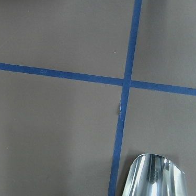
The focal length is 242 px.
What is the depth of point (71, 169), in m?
0.347
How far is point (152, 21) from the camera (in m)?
0.344
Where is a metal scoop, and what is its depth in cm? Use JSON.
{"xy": [153, 184], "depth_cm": 32.7}
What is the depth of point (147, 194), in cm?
32.6
